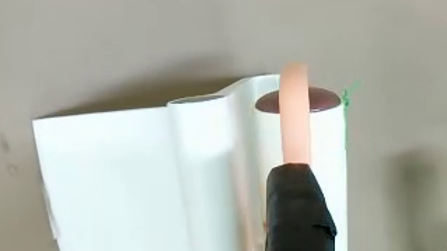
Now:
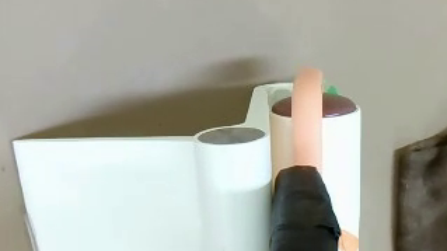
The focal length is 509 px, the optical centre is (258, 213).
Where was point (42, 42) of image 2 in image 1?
[56, 40]
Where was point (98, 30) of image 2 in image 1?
[103, 30]
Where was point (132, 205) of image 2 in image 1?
[125, 168]
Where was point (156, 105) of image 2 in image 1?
[154, 93]
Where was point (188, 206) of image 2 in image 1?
[168, 166]
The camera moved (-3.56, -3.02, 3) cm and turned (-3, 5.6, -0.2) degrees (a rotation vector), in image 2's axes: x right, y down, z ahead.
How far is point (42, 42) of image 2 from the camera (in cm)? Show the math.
In image 1: (56, 40)
Lens distortion: too large to triangulate
Depth ≈ 19.3 cm
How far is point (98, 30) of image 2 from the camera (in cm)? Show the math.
In image 1: (103, 30)
Lens distortion: too large to triangulate
Depth ≈ 20.6 cm
